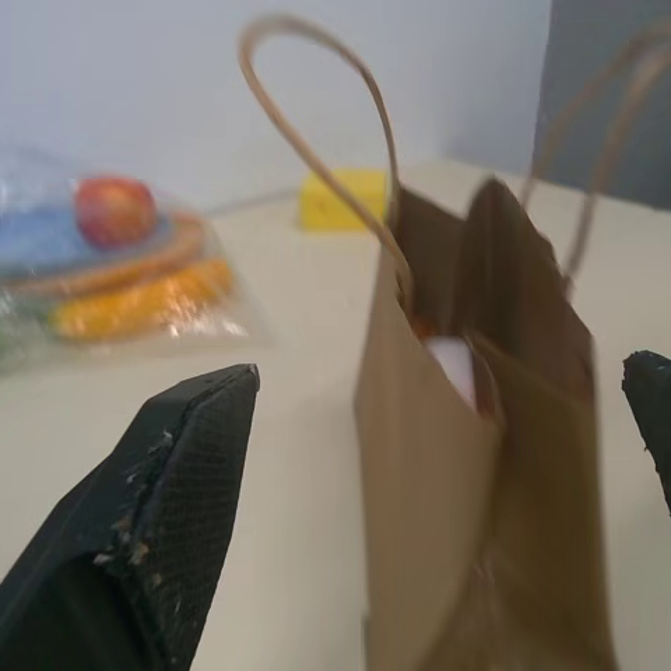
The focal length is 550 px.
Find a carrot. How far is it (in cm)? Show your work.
Position in the image: (174, 299)
Endpoints: (57, 333), (232, 280)
Apparent size = √((232 − 57)² + (333 − 280)²) = 183 px
Actual size ≈ 14.0 cm
Depth = focal length × actual size / apparent size = 550 × 14.0 / 183 = 42.1 cm
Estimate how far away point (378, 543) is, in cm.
25.2
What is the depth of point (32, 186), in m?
0.534
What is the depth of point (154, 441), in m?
0.069
